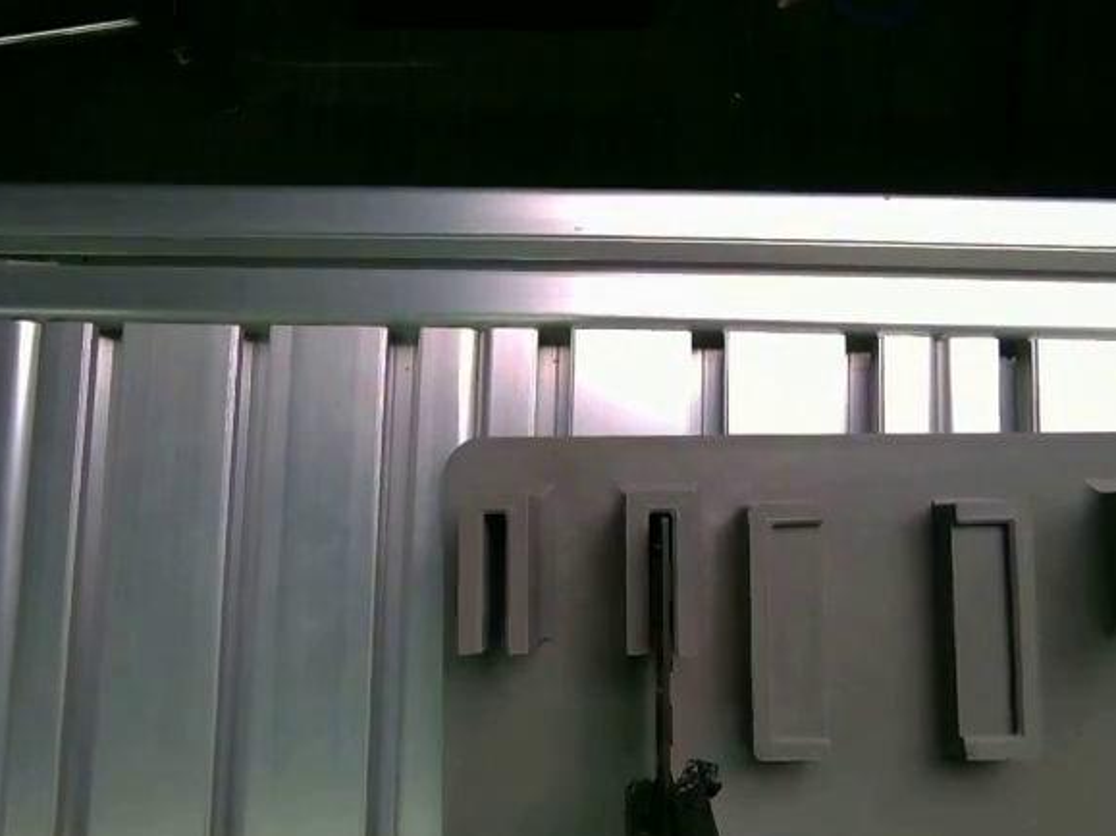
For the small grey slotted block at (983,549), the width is 0.019 m.
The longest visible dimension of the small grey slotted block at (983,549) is 0.059 m.
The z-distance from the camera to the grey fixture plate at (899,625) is 0.184 m.
